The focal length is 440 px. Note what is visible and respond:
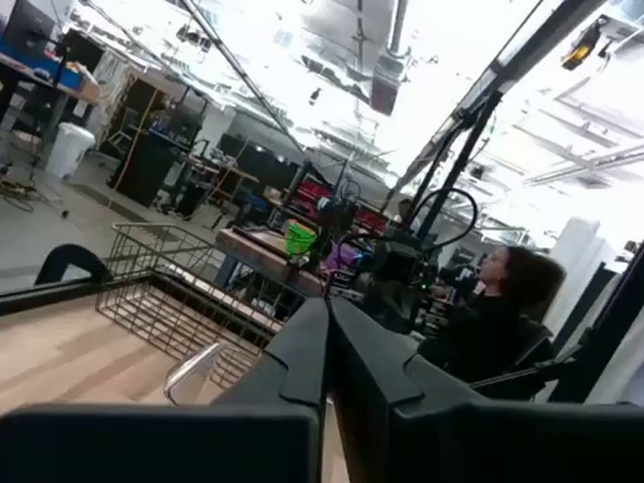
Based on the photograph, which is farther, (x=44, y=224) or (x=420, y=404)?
(x=44, y=224)

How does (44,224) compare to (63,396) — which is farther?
(44,224)

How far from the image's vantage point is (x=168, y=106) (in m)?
5.45

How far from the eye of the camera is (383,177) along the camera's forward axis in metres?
5.45

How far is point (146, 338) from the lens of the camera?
1.903 ft

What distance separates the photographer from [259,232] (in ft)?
7.24

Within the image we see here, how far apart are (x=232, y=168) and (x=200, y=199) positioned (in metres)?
0.61

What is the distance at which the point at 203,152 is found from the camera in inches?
219.72

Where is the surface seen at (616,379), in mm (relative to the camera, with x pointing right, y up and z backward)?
(2136, -1001, -3281)

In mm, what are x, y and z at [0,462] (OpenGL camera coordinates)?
(-27, -18, -34)

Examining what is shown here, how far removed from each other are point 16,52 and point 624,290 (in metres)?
4.57

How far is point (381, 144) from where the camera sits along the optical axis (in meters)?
5.41

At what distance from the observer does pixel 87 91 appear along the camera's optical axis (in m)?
5.05

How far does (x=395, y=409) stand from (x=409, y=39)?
15.235 ft

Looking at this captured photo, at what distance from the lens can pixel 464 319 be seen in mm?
1974

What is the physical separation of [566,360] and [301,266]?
1.27 m

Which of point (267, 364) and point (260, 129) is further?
point (260, 129)

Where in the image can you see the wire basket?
[168, 290]
